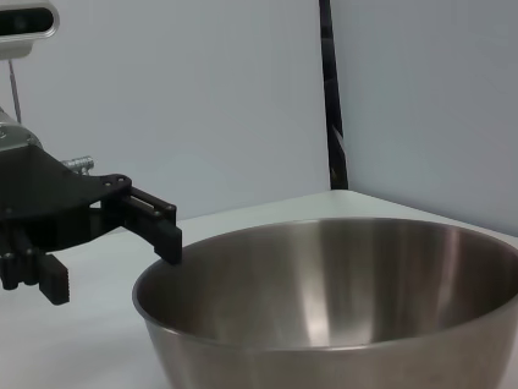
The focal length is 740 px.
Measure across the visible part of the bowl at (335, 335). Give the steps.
Physical size ≈ 18.2 cm
Edges: (150, 337), (513, 337)
Size in the image = 513 − 150 = 363 px
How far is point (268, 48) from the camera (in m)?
0.98
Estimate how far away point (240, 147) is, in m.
0.98
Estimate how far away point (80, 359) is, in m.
0.57
